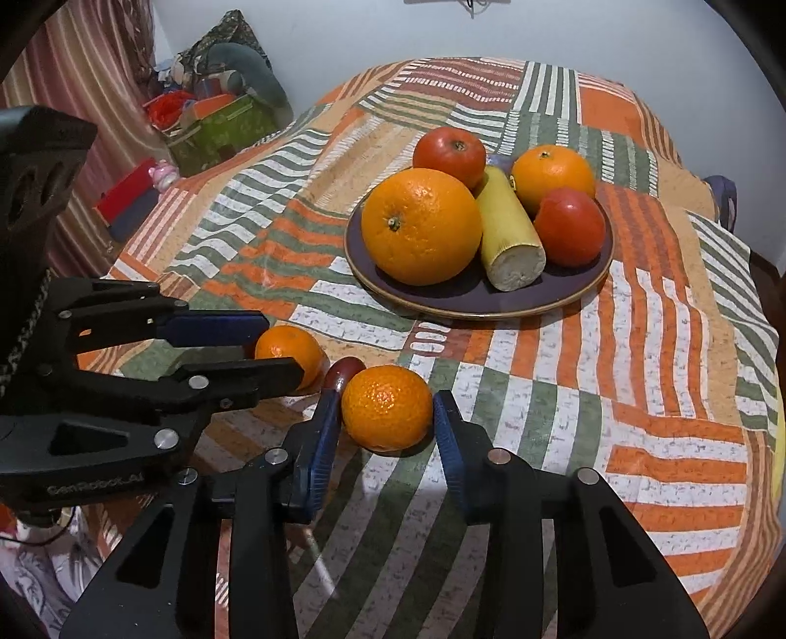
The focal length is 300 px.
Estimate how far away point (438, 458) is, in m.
0.12
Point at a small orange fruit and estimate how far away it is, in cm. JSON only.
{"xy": [386, 402], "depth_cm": 10.6}
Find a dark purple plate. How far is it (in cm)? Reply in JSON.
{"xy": [467, 296], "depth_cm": 16.4}
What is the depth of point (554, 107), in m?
0.31
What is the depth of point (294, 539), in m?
0.10
